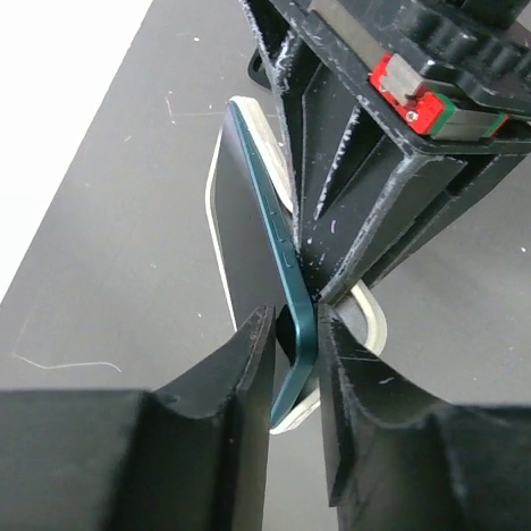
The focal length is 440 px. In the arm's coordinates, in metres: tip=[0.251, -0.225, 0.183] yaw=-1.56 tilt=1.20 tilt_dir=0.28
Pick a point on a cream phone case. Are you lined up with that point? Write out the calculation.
Cream phone case: pixel (373, 318)
Where the gripper would land if lowered straight down: (443, 341)
Error right in the picture ≈ 0.026 m (measured in the arm's xy plane; from this camera angle, the point appears left of the landing spot)
Error up in the picture ≈ -0.001 m
Picture right, in the arm's axes = (cos(yaw), sin(yaw)) = (cos(-1.56), sin(-1.56)) = (0.011, -1.000)
Picture up, in the arm's axes = (-sin(yaw), cos(yaw)) = (1.000, 0.011)
Move = error right × picture right + error up × picture up = 0.026 × (0.011, -1.000) + (-0.001) × (1.000, 0.011) = (-0.001, -0.026) m
Goal = tip + move = (0.251, -0.225) + (-0.001, -0.026) = (0.250, -0.251) m
Distance to move = √((-0.001)² + (-0.026)²) = 0.026 m
Lined up (within 0.02 m)? 0.026 ≥ 0.02, so no
